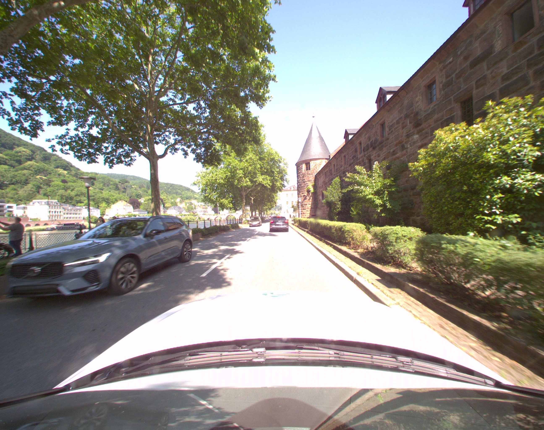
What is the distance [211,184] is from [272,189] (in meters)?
13.7

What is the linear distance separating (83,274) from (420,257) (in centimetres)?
616

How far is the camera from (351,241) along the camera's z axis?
7.37m

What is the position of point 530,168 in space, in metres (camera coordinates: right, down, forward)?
(7.15, -1.25, 5.70)

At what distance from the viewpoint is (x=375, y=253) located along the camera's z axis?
5300 mm

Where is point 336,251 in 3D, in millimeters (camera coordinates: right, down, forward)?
(2275, 1363, 7577)

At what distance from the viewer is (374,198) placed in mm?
12319

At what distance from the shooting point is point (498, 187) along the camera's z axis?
561 cm

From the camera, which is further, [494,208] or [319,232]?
[319,232]

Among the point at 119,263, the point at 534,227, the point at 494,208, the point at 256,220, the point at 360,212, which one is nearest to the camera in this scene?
the point at 119,263

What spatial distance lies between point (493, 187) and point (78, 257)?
10.3 m

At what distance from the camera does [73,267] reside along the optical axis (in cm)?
404

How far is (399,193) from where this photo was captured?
520 inches

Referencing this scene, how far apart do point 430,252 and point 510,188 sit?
15.8ft

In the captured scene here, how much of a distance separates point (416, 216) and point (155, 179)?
638 inches

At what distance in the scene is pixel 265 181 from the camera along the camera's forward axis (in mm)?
38709

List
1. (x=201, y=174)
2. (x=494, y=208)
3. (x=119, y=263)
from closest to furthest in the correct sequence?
(x=119, y=263), (x=494, y=208), (x=201, y=174)

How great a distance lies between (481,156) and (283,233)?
537 inches

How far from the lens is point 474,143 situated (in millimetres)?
5744

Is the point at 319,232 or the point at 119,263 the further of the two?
the point at 319,232

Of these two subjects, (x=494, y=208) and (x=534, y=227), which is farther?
(x=494, y=208)

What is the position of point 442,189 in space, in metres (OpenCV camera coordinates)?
(5.88, -0.86, 7.20)

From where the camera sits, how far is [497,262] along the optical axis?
2.18 m
